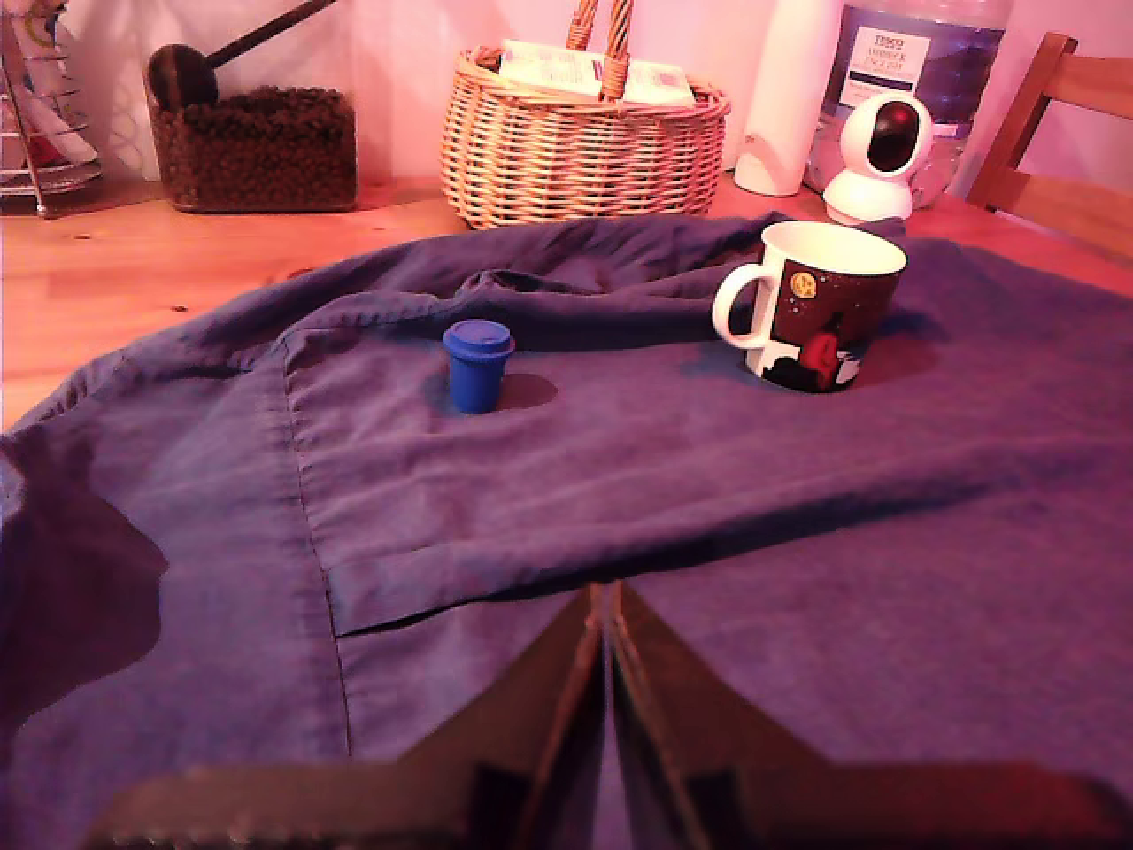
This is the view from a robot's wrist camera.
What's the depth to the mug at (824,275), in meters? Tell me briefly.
Seen from the camera, the mug at (824,275) lies at a depth of 0.378 meters.
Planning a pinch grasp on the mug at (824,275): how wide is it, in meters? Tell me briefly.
Width-wise, the mug at (824,275) comes in at 0.076 meters.
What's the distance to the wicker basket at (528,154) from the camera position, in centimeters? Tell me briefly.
Measured from the camera, the wicker basket at (528,154) is 52.4 centimeters away.
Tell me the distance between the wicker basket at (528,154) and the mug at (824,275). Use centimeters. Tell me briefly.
Between the wicker basket at (528,154) and the mug at (824,275), the distance is 23.4 centimeters.
